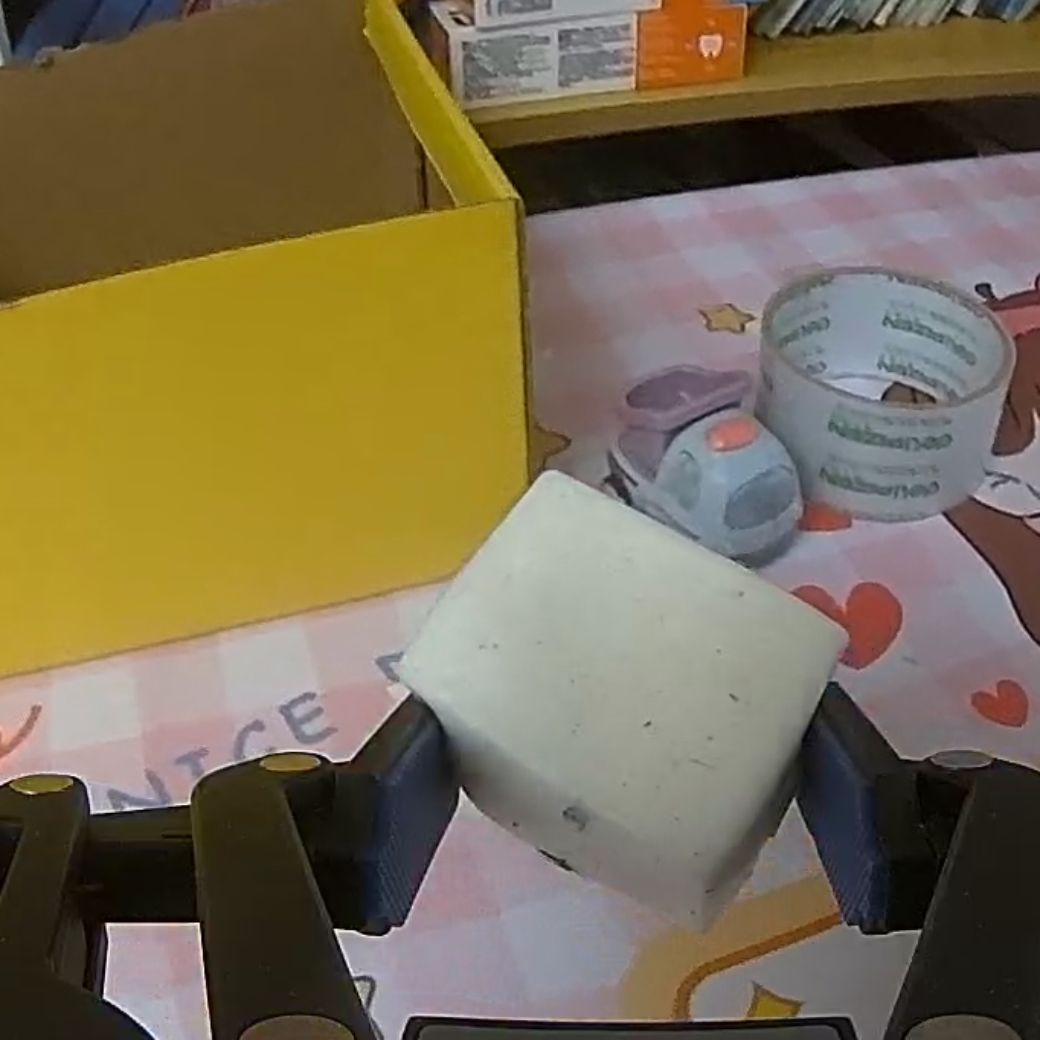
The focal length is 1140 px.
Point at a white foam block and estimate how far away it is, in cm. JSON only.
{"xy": [625, 696], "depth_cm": 13.7}
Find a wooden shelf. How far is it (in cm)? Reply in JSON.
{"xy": [938, 70], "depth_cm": 57.3}
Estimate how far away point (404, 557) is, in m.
0.32
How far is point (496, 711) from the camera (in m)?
0.14
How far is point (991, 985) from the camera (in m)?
0.07
